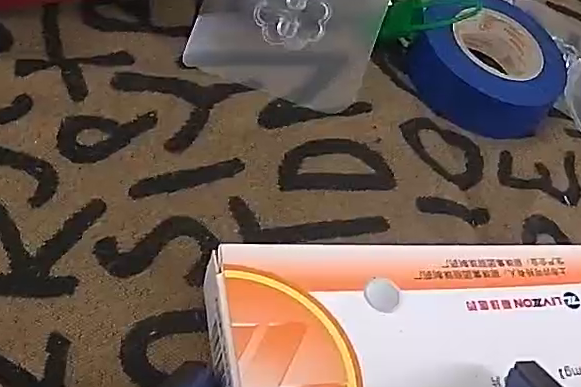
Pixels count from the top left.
9 cm of clearance, enough for the blue tape roll? Return a boolean. -> true
Please tell me the depth of the blue tape roll as seen from the camera. A rough figure will do. Tell me briefly. -> 24 cm or so.
Kindly provide the distance between the blue tape roll @ column 490, row 72 and the medicine box @ column 362, row 366. A rough figure will do. Answer in a sentence. -> My estimate is 13 cm.
